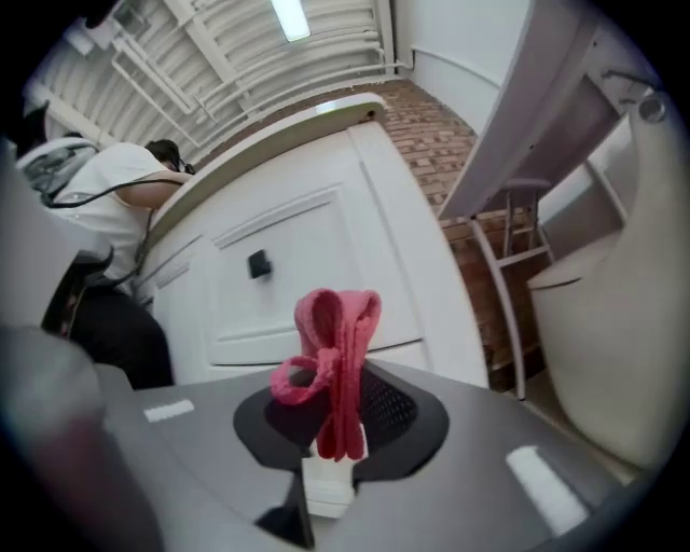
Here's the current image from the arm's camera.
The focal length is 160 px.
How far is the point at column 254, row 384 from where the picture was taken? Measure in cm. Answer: 6.3 cm
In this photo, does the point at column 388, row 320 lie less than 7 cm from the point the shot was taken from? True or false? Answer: False
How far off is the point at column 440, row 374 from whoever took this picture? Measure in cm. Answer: 12.1 cm
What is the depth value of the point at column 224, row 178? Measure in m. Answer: 0.237 m
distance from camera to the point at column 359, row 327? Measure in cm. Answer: 9.6 cm
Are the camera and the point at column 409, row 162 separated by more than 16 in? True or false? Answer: True
